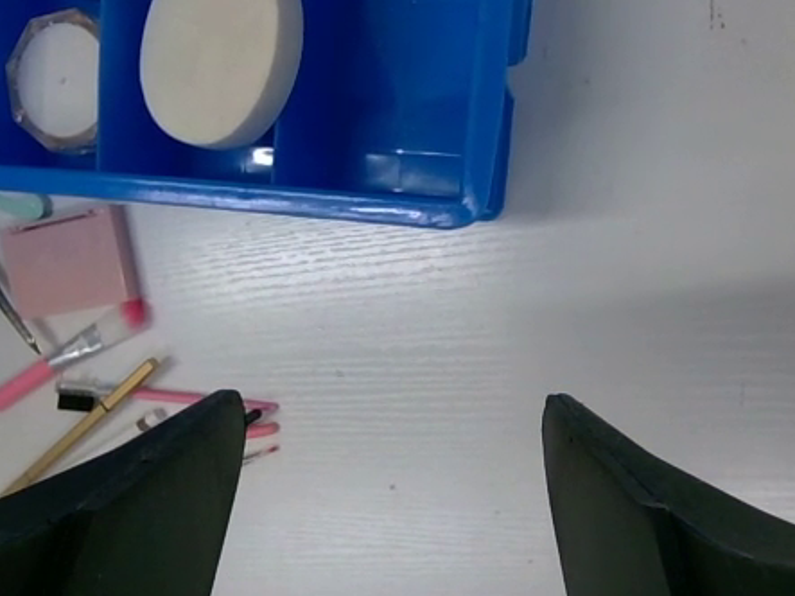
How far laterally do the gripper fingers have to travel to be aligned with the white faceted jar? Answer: Left: 0.169 metres
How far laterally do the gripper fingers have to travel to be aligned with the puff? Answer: Left: 0.073 metres
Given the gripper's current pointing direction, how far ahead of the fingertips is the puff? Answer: 0.180 metres
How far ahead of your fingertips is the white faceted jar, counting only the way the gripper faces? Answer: 0.222 metres
